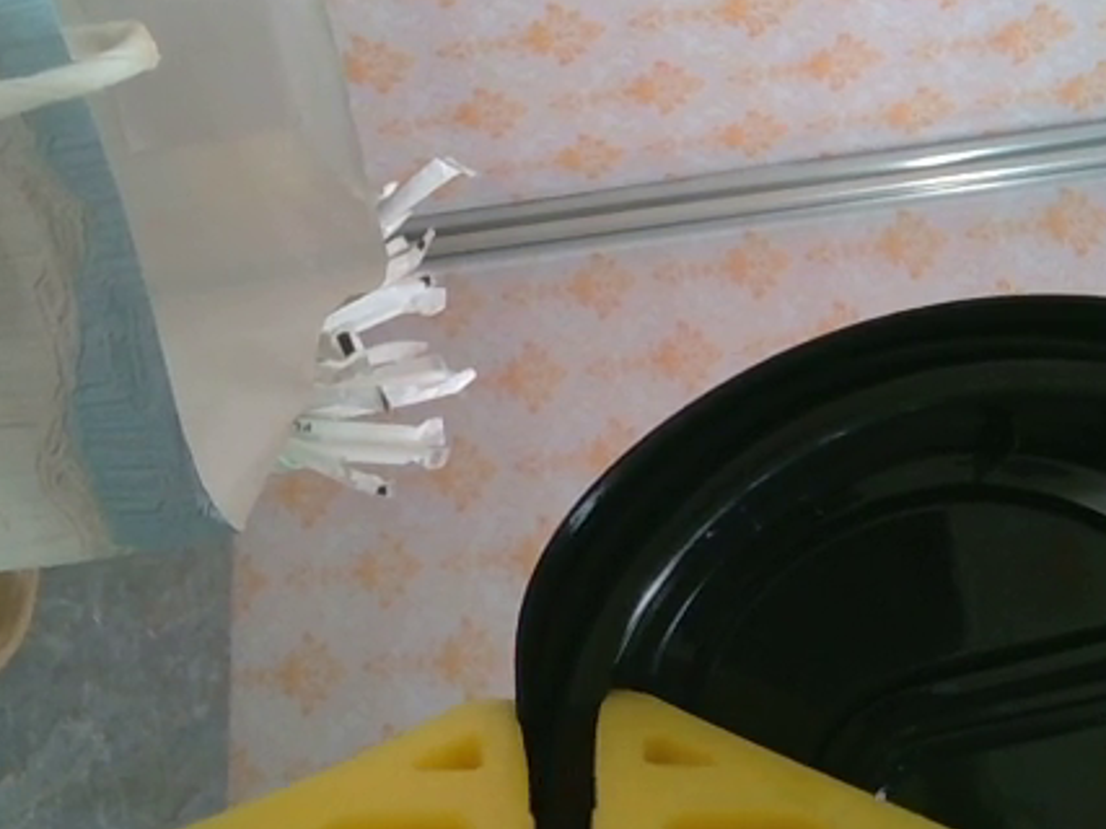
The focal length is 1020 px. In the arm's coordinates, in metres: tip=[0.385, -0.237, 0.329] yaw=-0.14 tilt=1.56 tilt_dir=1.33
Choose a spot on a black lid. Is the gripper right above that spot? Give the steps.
Black lid: pixel (954, 553)
Spot straight below the gripper: (559, 752)
Gap right in the image ~ -0.006 m (measured in the arm's xy plane; from this camera angle, the point appears right of the landing spot)
Gap up in the image ~ 0.013 m
Image right, in the arm's axes = (cos(yaw), sin(yaw)) = (cos(-0.14), sin(-0.14)) = (0.990, -0.140)
Image up, in the arm's axes = (-sin(yaw), cos(yaw)) = (0.140, 0.990)
Move = gap right * image right + gap up * image up = -0.006 * (0.990, -0.140) + 0.013 * (0.140, 0.990) = (-0.004, 0.014) m
Goal = tip + move = (0.385, -0.237) + (-0.004, 0.014) = (0.381, -0.223) m
Distance to move = sqrt((-0.004)**2 + 0.014**2) = 0.015 m
Lined up (within 0.02 m)? 0.015 < 0.02, so yes
